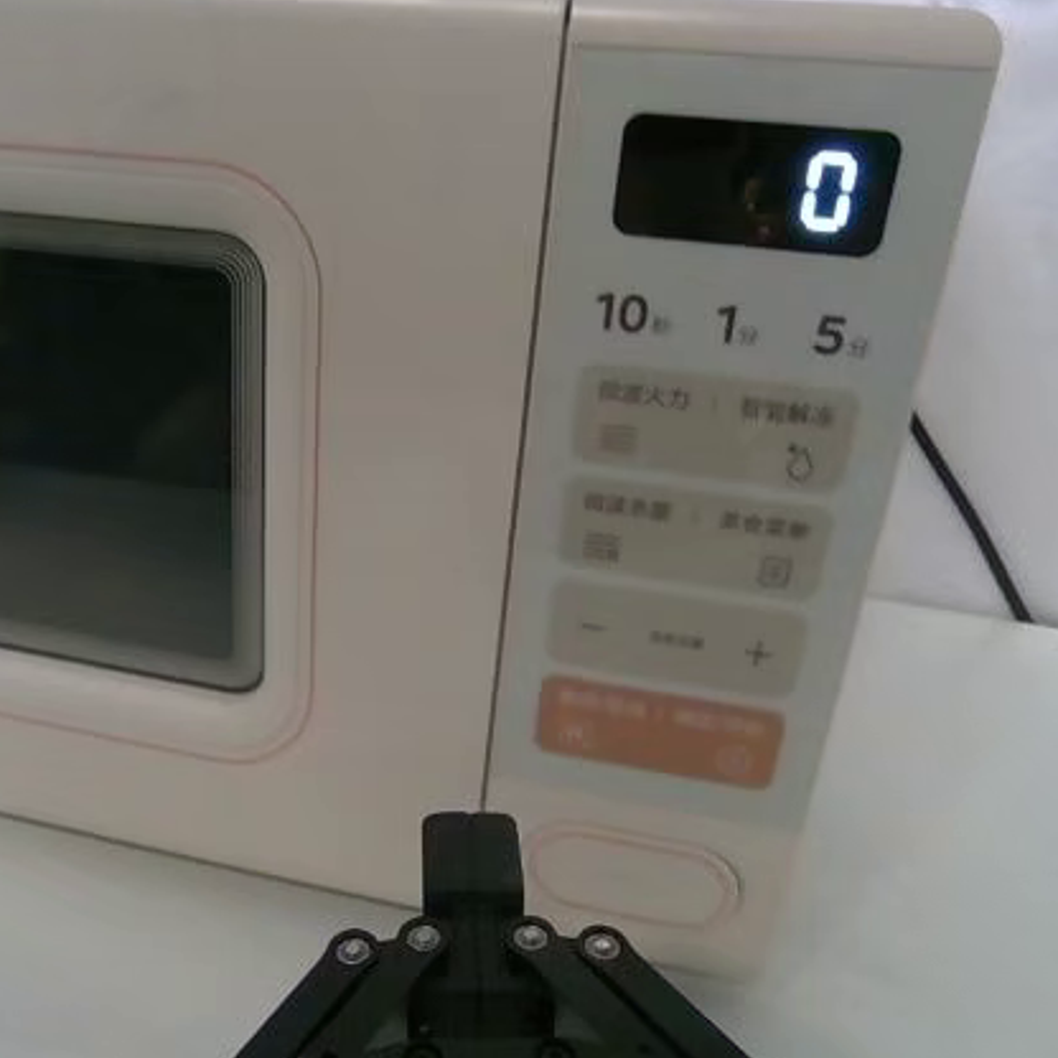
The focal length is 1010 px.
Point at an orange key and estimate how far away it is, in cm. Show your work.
Location: (662, 728)
Edge pixels: (540, 711), (775, 752)
Size in pixels = √((775 − 540)² + (752 − 711)²) = 239 px
True size ≈ 5.8 cm
Depth = focal length × true size ÷ size in pixels = 1010 × 5.8 ÷ 239 = 24.5 cm
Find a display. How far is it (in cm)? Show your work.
Location: (756, 186)
Edge pixels: (619, 171), (890, 196)
Size in pixels = √((890 − 619)² + (196 − 171)²) = 272 px
True size ≈ 5.2 cm
Depth = focal length × true size ÷ size in pixels = 1010 × 5.2 ÷ 272 = 19.3 cm
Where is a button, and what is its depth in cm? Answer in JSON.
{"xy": [632, 878], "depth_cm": 26.4}
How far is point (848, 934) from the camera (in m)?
0.310
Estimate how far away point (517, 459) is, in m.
0.230
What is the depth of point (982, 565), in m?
0.510
